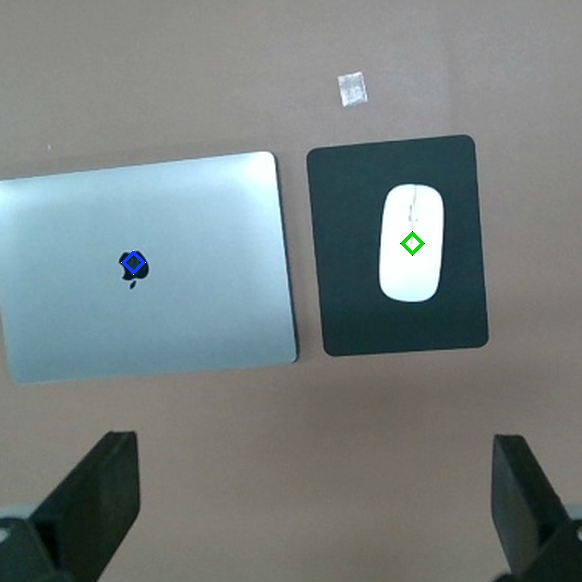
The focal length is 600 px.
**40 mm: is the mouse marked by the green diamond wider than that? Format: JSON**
{"estimate": true}

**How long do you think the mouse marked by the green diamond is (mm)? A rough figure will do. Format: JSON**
{"estimate_mm": 114}

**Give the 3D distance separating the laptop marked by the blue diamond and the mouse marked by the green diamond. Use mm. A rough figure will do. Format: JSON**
{"estimate_mm": 278}

